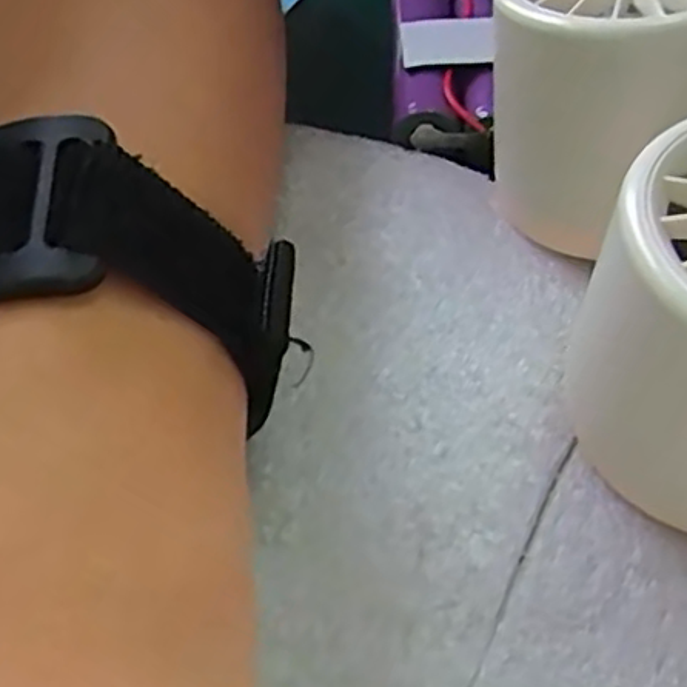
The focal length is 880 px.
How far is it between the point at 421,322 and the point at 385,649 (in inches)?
2.64

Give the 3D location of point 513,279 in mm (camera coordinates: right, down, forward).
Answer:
(37, -14, 191)

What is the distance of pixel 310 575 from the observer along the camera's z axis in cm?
15.5

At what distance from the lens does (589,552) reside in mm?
153

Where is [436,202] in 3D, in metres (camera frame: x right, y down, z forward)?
(0.022, -0.034, 0.209)

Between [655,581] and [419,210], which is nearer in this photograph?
[655,581]

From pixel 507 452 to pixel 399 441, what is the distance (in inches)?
0.81

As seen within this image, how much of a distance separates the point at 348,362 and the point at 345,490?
0.095 ft

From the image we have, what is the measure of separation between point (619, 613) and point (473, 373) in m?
0.053

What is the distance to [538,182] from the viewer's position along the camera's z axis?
20.9cm

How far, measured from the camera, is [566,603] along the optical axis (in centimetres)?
14.9

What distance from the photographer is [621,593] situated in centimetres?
15.0

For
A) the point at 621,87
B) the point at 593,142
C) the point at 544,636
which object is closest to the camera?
the point at 544,636

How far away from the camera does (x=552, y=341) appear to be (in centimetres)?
18.0

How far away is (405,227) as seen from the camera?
20.2 cm

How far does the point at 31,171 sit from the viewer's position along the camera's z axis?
13.4 cm

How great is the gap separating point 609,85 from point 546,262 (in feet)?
0.137

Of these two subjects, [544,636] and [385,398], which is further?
[385,398]

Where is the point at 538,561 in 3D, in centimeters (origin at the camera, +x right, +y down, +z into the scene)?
(3.4, 3.8, 15.3)

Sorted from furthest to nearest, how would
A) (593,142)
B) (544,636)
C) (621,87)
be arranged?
(593,142), (621,87), (544,636)

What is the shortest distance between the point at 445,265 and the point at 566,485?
5.7cm

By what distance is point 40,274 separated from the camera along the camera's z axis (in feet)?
0.398
